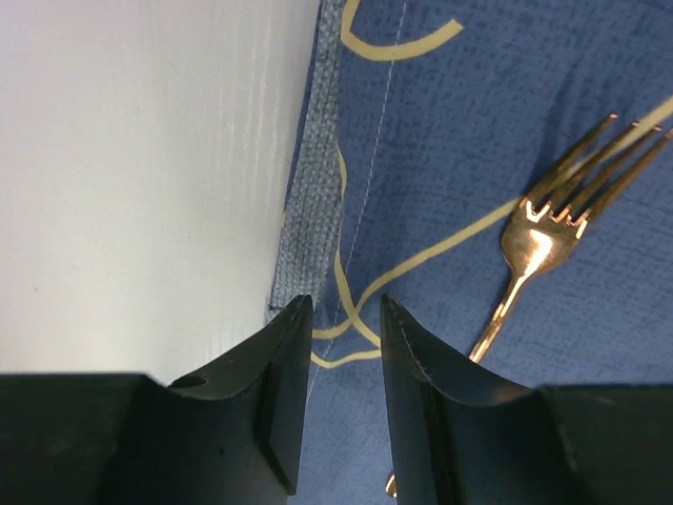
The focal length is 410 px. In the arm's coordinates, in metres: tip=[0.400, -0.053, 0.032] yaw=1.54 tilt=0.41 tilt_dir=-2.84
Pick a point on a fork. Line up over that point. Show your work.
Fork: at (550, 220)
Where the gripper would land: (347, 293)
Offset right in the picture ≈ 0.066 m
Offset up in the picture ≈ 0.034 m
Picture right, in the arm's axes = (cos(yaw), sin(yaw)) = (cos(1.54), sin(1.54)) = (0.031, 1.000)
Picture up, in the arm's axes = (-sin(yaw), cos(yaw)) = (-1.000, 0.031)
Move = offset right · picture right + offset up · picture up = 0.066 · (0.031, 1.000) + 0.034 · (-1.000, 0.031) = (-0.032, 0.067) m
New position = tip + move = (0.400, -0.053) + (-0.032, 0.067) = (0.368, 0.014) m
Length of the move = √((-0.032)² + 0.067²) = 0.074 m
Already lined up (within 0.02 m)? 0.074 ≥ 0.02, so no
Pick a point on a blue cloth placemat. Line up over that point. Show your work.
Blue cloth placemat: at (456, 99)
Where the gripper would land: (347, 293)
Offset right in the picture ≈ 0.033 m
Offset up in the picture ≈ 0.071 m
Picture right, in the arm's axes = (cos(yaw), sin(yaw)) = (cos(1.54), sin(1.54)) = (0.031, 1.000)
Picture up, in the arm's axes = (-sin(yaw), cos(yaw)) = (-1.000, 0.031)
Move = offset right · picture right + offset up · picture up = 0.033 · (0.031, 1.000) + 0.071 · (-1.000, 0.031) = (-0.070, 0.035) m
New position = tip + move = (0.400, -0.053) + (-0.070, 0.035) = (0.330, -0.018) m
Length of the move = √((-0.070)² + 0.035²) = 0.078 m
Already lined up (within 0.02 m)? 0.078 ≥ 0.02, so no
